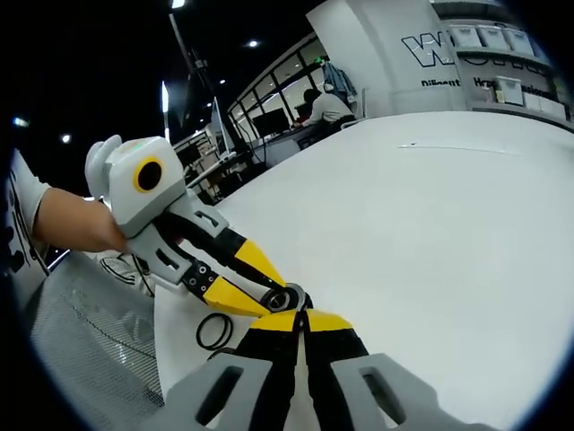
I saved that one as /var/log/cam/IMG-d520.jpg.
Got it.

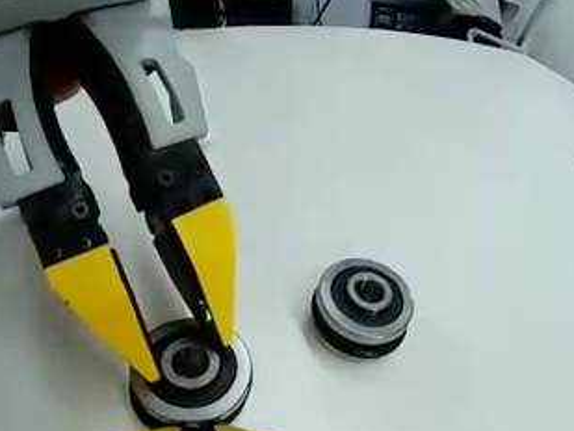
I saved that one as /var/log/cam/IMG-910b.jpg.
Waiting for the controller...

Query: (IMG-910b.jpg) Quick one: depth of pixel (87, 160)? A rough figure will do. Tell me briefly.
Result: Judging by eye, pixel (87, 160) is 0.24m from the camera.
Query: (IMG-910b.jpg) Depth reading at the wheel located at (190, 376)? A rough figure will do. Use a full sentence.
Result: Along the camera's viewing axis, the wheel located at (190, 376) is 0.12m out.
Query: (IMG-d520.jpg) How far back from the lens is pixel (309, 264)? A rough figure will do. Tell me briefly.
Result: Along the camera's viewing axis, pixel (309, 264) is 0.19m out.
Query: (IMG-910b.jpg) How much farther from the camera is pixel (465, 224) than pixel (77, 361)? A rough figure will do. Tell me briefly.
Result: Measured from the camera, pixel (465, 224) sits behind pixel (77, 361) by 0.11m.
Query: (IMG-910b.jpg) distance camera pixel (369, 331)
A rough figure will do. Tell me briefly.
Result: From the lens, pixel (369, 331) is about 0.14m away.
